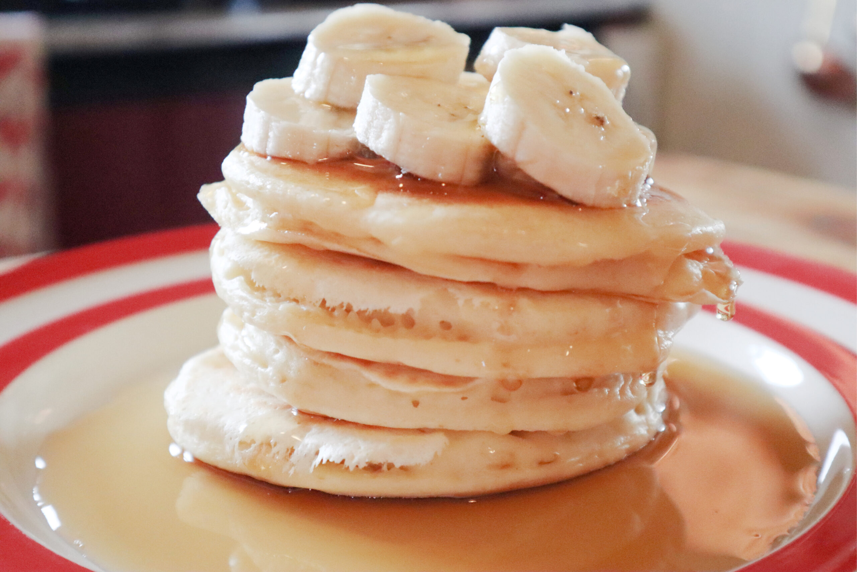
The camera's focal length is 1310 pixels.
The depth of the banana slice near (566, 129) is 9.6 in.
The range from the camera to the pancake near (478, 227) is 9.3 in.
